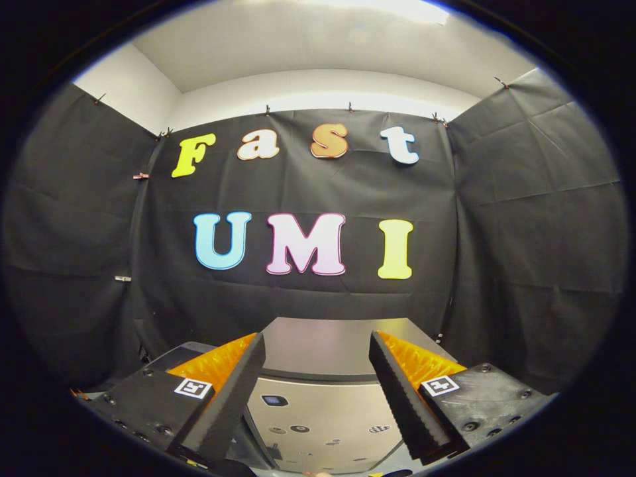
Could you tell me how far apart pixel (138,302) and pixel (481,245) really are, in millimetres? It's about 1882 millimetres.
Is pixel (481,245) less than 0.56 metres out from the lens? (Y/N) N
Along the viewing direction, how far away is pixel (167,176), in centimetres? It's 108.3 centimetres away.
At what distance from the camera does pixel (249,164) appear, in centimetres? It's 105.6 centimetres away.
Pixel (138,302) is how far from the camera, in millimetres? 909 millimetres, roughly.
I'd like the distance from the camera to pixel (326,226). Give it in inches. Roughly 38.6 inches from the viewpoint.
